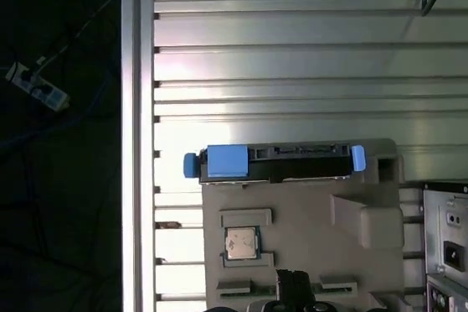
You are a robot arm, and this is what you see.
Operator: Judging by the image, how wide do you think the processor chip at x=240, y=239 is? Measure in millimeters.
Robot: 35 mm
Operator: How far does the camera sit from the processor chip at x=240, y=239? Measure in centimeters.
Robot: 35.4 cm
